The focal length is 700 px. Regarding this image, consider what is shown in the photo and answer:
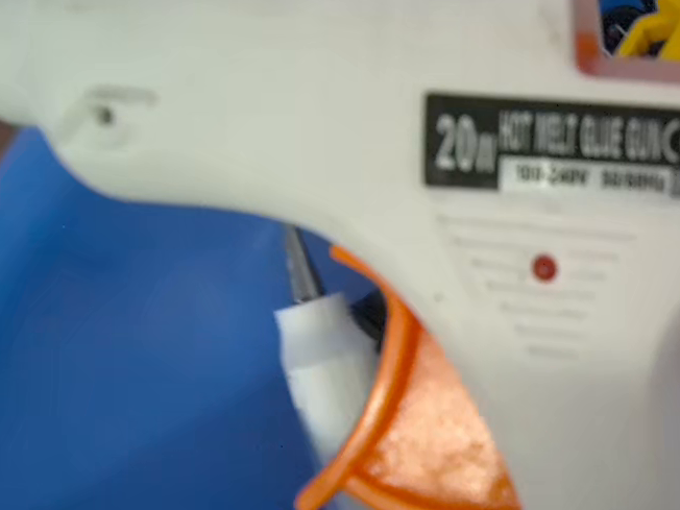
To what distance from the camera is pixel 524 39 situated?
0.220 feet

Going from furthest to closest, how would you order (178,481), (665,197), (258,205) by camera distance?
(178,481)
(258,205)
(665,197)

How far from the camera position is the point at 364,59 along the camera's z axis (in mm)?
74

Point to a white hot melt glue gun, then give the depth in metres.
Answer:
[354,125], 0.075 metres

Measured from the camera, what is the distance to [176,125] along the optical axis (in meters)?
0.083

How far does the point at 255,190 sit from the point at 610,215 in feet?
0.121

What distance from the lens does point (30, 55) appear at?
0.089 metres

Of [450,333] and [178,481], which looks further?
[178,481]

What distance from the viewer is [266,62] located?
79 millimetres

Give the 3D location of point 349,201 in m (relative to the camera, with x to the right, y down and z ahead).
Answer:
(0.001, -0.005, 0.076)

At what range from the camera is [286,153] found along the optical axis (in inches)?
3.08

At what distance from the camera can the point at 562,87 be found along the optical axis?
66 mm

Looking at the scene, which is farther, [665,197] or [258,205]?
[258,205]

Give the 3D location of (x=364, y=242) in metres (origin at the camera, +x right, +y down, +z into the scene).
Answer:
(0.003, -0.001, 0.076)

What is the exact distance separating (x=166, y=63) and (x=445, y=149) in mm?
30

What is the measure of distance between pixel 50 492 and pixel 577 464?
159 millimetres

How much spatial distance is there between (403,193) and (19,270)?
0.130m

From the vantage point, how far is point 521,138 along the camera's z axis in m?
0.068
